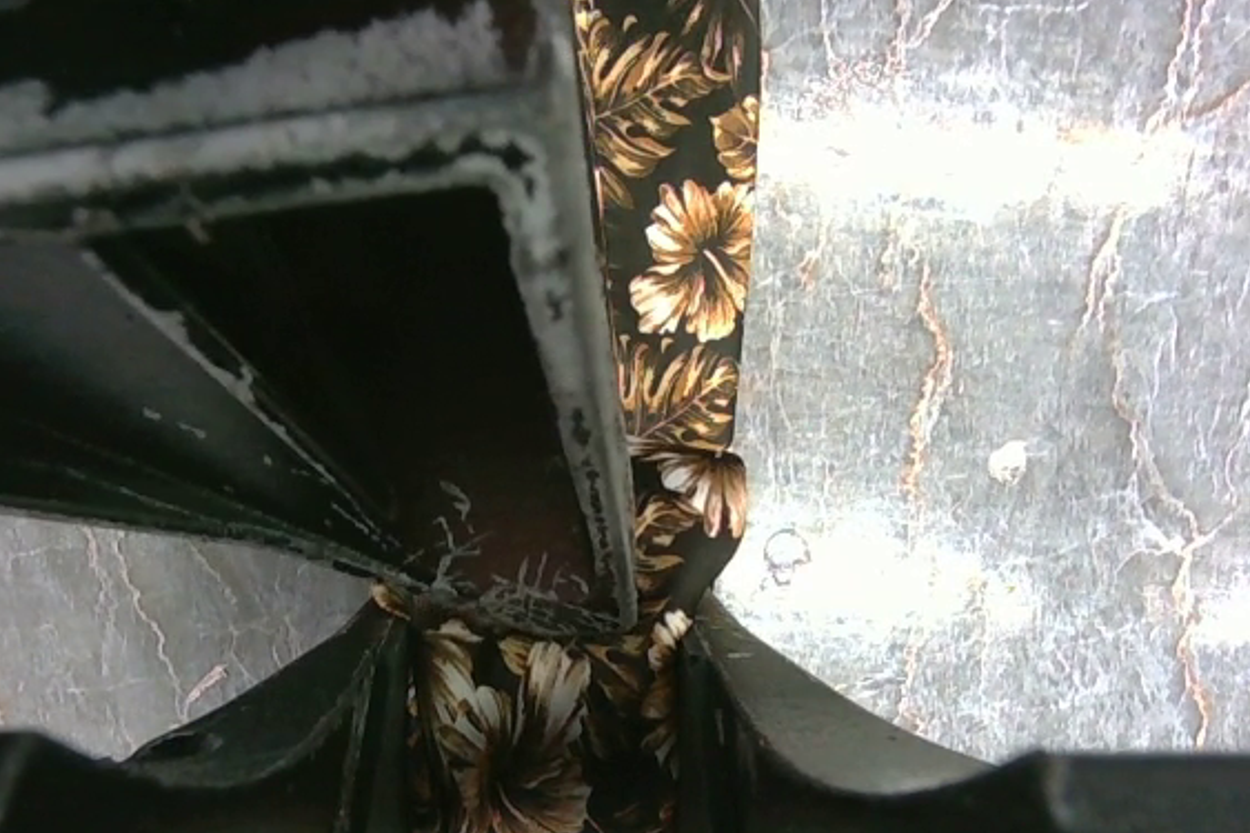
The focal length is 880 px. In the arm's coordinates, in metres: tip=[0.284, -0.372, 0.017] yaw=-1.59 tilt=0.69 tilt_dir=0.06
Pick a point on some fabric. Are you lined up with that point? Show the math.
Fabric: pixel (542, 738)
Where the gripper would land, going straight down: (549, 578)
Offset right in the picture ≈ 0.001 m
Offset up in the picture ≈ -0.013 m
Picture right, in the arm's axes = (cos(yaw), sin(yaw)) = (cos(-1.59), sin(-1.59)) = (-0.019, -1.000)
Picture up, in the arm's axes = (-sin(yaw), cos(yaw)) = (1.000, -0.019)
Move = offset right · picture right + offset up · picture up = 0.001 · (-0.019, -1.000) + (-0.013) · (1.000, -0.019) = (-0.013, -0.001) m
Target = tip + move = (0.284, -0.372) + (-0.013, -0.001) = (0.271, -0.373) m
Distance to move = √((-0.013)² + (-0.001)²) = 0.013 m
Lined up (within 0.02 m)? 0.013 < 0.02, so yes
